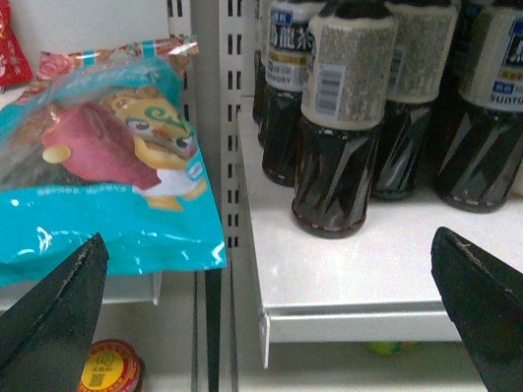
The gripper needs to line up with the bottle @ (355, 28); what side-to-side move does that take?
A. 7.0 cm to the left
B. 7.0 cm to the right
B.
Distance from the jaw tips to the bottle @ (355, 28) along the approach axis?
A. 8.6 cm
B. 4.0 cm
C. 39.8 cm
D. 18.5 cm
D.
how far up or down should you move the gripper, in its own frame, to line up on the bottle @ (355, 28)?
1.9 cm up
